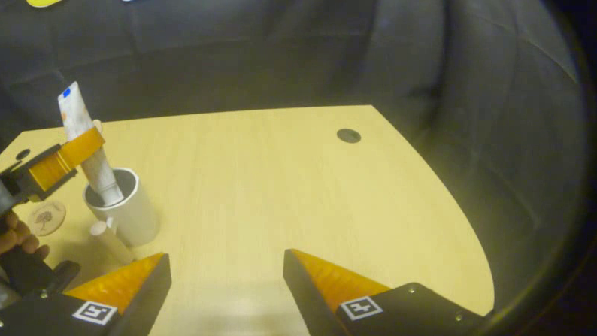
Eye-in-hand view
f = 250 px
**Please determine how far apart point 374,95 and point 174,160 are. (in inches)**
approximately 22.5 inches

**Distance of point 94,164 from the lens? (in inches)**
approximately 7.3 inches

**How far off is point 274,294 from whoever took this picture? (in inches)**
approximately 10.2 inches

**By how much does the camera's distance to point 230,68 exceed its distance to point 174,160? (in inches)**
approximately 4.4 inches

**Find which of point 260,59 and point 374,95 lies farther from the camera.**
point 374,95

**Distance from camera to point 74,203: does it exceed 5 inches? Return a boolean.**
true

**Can you estimate how far point 274,294 is from point 74,203? (in inches)**
approximately 14.7 inches

**Judging from the image, how far is point 260,59 from point 94,164? (in inches)**
approximately 18.8 inches

